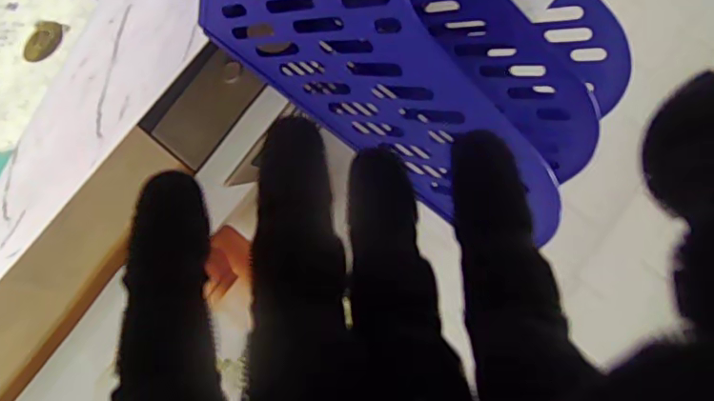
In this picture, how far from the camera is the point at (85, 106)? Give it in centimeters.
38.6cm.
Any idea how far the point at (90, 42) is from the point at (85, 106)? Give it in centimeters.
7.0cm.
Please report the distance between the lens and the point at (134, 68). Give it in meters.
0.412m.
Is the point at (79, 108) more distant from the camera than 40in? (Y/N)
N.
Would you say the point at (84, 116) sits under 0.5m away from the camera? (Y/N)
Y.
